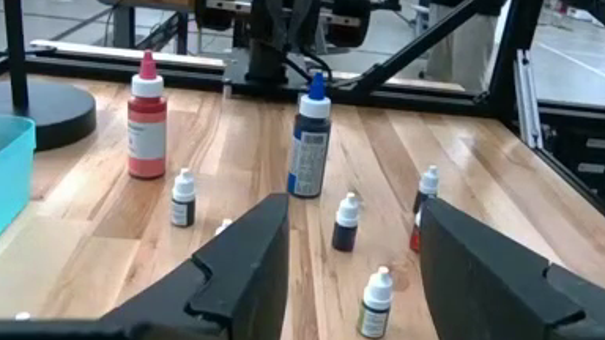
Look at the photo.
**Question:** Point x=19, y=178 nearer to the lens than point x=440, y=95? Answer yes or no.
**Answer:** yes

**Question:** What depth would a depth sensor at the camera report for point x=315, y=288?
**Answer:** 37.3 centimetres

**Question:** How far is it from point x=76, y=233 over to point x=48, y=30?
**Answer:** 345.8 centimetres

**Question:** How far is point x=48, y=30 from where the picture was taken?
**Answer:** 335.4 centimetres

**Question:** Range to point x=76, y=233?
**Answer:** 40.2 centimetres

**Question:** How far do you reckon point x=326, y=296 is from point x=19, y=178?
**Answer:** 25.5 centimetres

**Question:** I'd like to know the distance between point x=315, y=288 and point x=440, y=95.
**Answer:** 53.7 centimetres

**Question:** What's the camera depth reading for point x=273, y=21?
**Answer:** 51.0 centimetres

